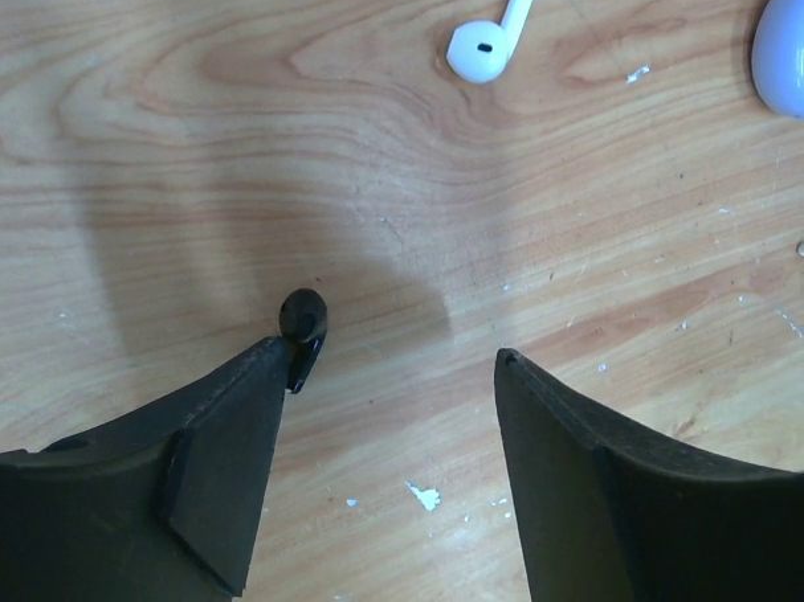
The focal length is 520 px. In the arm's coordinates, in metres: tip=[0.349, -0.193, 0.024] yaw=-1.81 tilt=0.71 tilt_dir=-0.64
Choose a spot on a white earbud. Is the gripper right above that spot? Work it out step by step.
White earbud: at (481, 46)
Going straight down, the gripper lands at: (373, 340)
Offset right in the picture ≈ 0.025 m
Offset up in the picture ≈ 0.083 m
Picture right, in the arm's axes = (cos(yaw), sin(yaw)) = (cos(-1.81), sin(-1.81)) = (-0.237, -0.972)
Picture up, in the arm's axes = (-sin(yaw), cos(yaw)) = (0.972, -0.237)
Move = offset right × picture right + offset up × picture up = 0.025 × (-0.237, -0.972) + 0.083 × (0.972, -0.237) = (0.075, -0.044) m
Goal = tip + move = (0.349, -0.193) + (0.075, -0.044) = (0.424, -0.237) m
Length of the move = √(0.075² + (-0.044)²) = 0.087 m
Lined up (within 0.02 m)? 0.087 ≥ 0.02, so no
